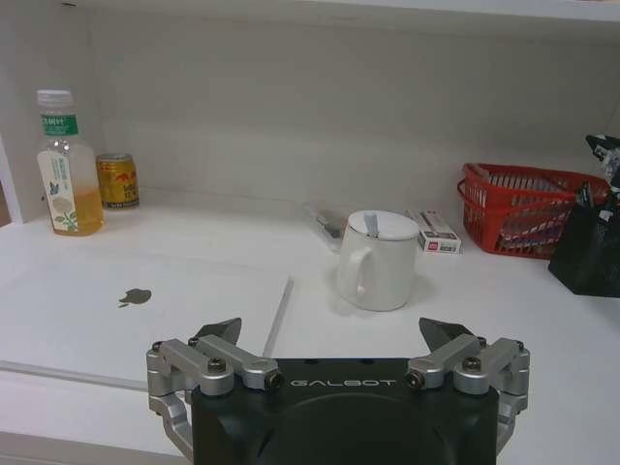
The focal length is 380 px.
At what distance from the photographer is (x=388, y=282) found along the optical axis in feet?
1.423

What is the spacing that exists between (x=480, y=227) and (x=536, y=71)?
29.5 centimetres

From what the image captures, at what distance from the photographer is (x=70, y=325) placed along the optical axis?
0.367 meters

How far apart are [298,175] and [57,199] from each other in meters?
0.414

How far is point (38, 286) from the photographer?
1.390ft

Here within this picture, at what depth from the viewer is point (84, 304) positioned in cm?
40.0

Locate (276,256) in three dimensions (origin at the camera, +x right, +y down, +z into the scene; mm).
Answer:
(-53, 27, 560)

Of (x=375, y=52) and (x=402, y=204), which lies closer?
(x=375, y=52)

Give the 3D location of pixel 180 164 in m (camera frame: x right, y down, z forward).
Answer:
(-0.271, -0.152, 0.782)

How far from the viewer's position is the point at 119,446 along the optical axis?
0.268 metres

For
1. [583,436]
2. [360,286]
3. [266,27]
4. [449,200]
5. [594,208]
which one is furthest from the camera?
[449,200]

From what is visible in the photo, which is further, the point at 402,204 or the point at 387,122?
the point at 402,204

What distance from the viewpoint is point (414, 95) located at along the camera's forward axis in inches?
27.23

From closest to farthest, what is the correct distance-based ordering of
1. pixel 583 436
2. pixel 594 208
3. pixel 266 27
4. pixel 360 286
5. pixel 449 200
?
1. pixel 583 436
2. pixel 360 286
3. pixel 594 208
4. pixel 266 27
5. pixel 449 200

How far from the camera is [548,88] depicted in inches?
26.27

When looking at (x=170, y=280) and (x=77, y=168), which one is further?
(x=77, y=168)

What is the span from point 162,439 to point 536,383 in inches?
13.06

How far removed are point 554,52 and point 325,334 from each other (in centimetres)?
62.6

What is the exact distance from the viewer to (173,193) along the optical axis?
788 millimetres

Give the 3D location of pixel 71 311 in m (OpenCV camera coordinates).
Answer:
(-0.248, 0.075, 0.388)

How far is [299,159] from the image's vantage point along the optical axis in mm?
757

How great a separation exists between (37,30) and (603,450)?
86.4cm

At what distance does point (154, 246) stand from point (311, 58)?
16.71 inches
